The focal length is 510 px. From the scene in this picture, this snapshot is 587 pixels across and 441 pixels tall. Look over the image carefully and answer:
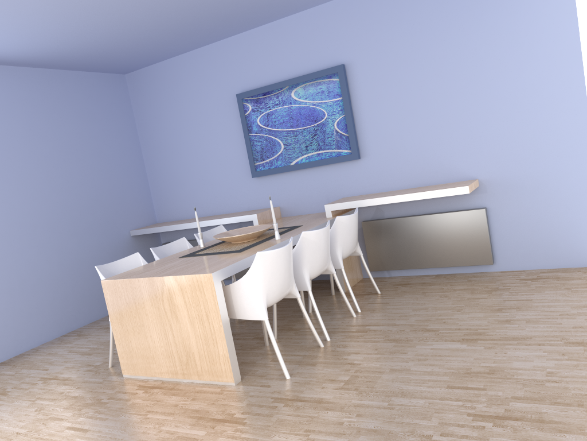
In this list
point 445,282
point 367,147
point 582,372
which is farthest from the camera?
point 367,147

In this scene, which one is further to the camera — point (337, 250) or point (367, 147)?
point (367, 147)

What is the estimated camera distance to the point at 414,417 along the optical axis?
2407 mm

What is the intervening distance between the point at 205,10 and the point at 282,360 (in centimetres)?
304

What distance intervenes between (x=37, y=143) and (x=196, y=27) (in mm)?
1983

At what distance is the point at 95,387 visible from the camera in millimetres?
3551

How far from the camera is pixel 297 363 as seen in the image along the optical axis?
3.30 m

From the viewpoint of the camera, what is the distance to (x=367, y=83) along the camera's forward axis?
15.6 ft

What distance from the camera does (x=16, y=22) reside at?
3858 millimetres

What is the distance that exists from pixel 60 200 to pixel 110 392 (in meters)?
2.60

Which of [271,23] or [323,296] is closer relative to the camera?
[323,296]

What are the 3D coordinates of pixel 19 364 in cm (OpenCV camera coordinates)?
(-238, 125, 441)

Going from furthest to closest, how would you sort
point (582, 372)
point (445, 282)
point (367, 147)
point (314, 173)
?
point (314, 173)
point (367, 147)
point (445, 282)
point (582, 372)

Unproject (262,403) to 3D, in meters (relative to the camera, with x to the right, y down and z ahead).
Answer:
(-0.17, 1.02, 2.84)

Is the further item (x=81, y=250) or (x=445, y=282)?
(x=81, y=250)

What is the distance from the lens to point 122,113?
6103 millimetres

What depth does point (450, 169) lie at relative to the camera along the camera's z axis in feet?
14.9

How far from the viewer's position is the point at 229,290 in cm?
322

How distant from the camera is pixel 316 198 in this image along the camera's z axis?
17.3ft

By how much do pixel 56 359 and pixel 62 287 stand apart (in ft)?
3.31

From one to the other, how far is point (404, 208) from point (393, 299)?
3.21 ft

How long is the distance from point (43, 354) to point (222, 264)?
2389mm

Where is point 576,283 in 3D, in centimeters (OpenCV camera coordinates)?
(213, 48, 382)
